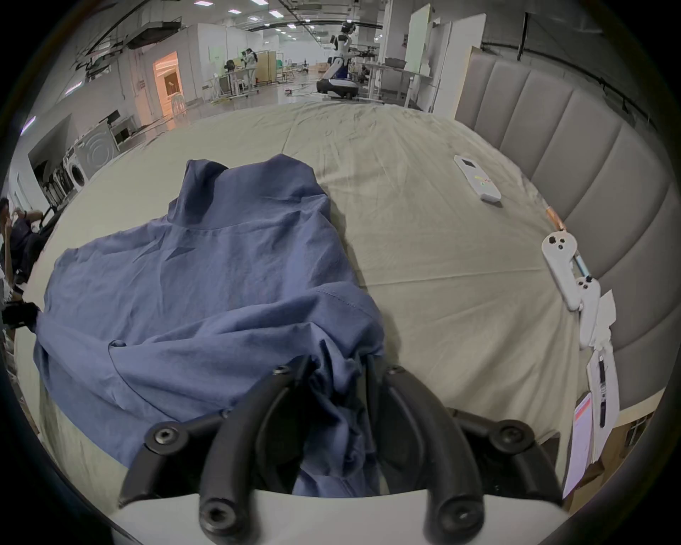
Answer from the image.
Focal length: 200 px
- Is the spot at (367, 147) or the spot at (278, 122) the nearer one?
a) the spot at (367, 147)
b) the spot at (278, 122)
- a
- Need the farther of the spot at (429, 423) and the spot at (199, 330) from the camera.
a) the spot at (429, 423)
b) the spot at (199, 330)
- b
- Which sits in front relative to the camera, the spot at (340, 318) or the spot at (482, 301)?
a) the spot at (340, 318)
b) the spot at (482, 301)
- a
